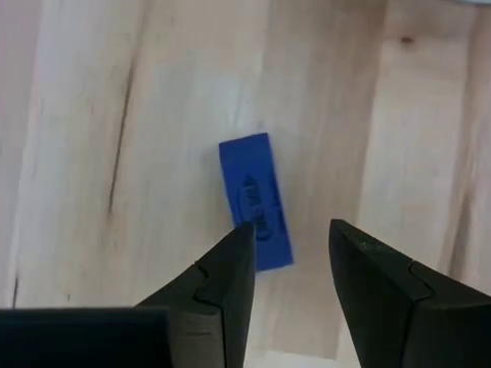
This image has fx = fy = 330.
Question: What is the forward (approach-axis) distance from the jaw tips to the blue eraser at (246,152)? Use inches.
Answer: 0.6

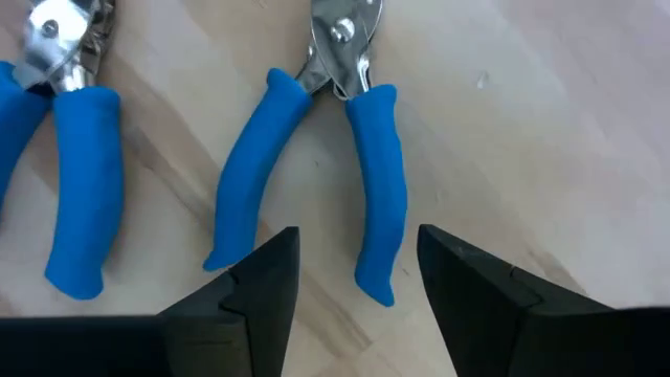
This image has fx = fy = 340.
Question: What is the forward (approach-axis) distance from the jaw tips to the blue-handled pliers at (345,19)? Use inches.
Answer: 1.4

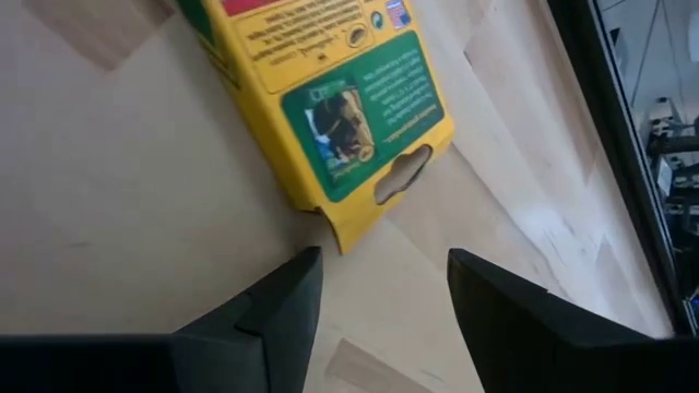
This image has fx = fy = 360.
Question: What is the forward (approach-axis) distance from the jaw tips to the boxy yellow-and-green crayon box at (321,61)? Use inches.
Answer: 0.4

